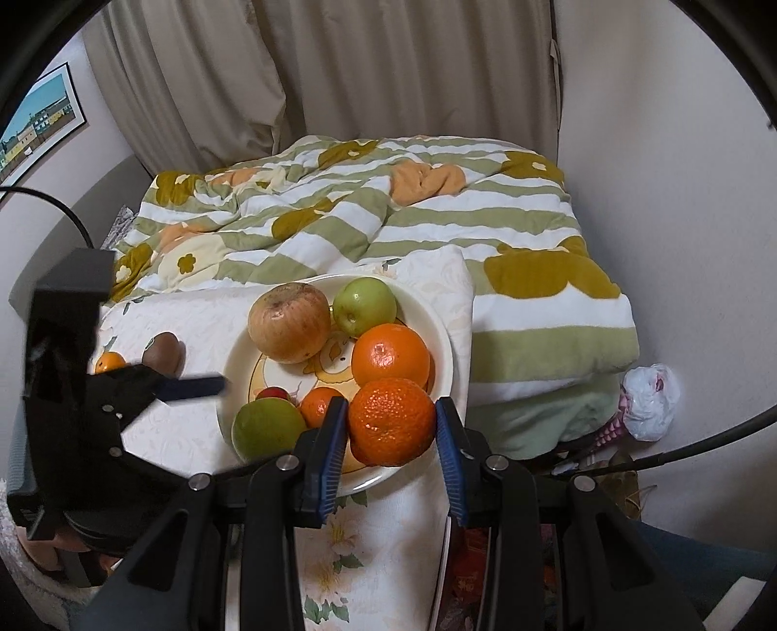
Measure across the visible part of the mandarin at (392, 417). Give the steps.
True span: about 3.5 cm
Edges: (392, 377), (392, 466)
Apparent span = 466 - 377 = 89 px
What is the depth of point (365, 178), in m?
0.815
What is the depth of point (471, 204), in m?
0.677
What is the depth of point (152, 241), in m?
0.817
